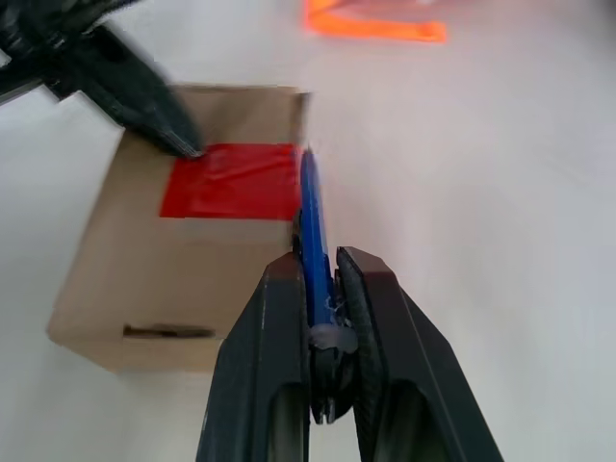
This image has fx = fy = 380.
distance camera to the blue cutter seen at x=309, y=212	10.6 centimeters
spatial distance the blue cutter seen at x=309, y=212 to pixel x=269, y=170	7.4 centimeters
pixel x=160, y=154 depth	17.8 centimeters
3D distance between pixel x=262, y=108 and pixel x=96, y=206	9.3 centimeters
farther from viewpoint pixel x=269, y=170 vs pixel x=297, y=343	pixel x=269, y=170
